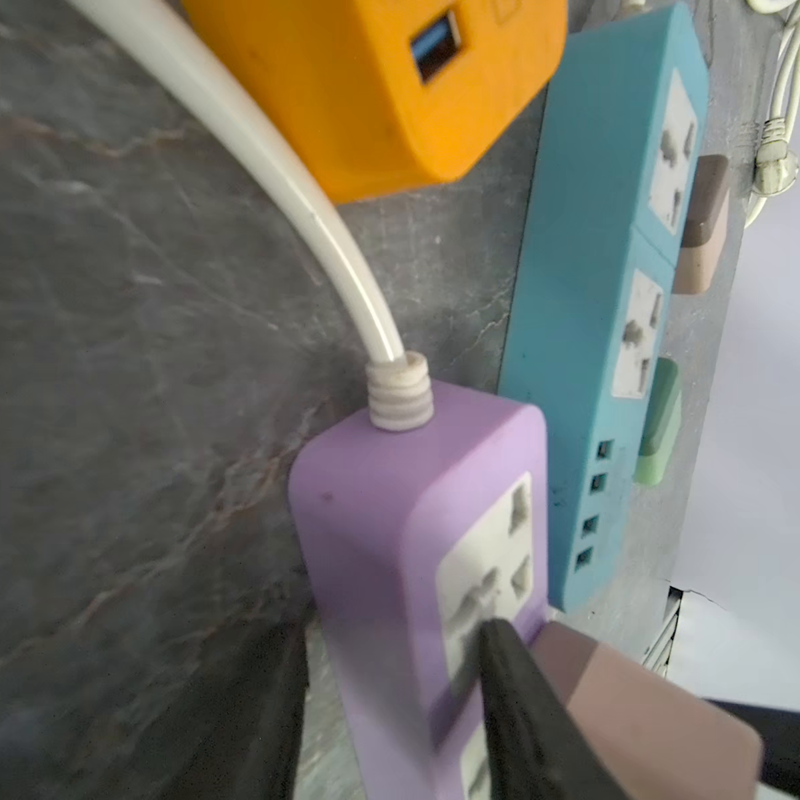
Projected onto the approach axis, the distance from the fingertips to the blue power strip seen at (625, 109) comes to 75 millimetres.
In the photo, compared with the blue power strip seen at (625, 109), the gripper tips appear lower.
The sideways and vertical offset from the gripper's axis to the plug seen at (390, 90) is 2 millimetres right and 94 millimetres up.
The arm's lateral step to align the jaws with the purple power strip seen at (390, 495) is 2 millimetres right.
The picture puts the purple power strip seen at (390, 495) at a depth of 75 millimetres.
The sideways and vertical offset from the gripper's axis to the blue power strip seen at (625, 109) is 66 millimetres right and 97 millimetres up.
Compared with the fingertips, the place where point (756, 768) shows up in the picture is lower.
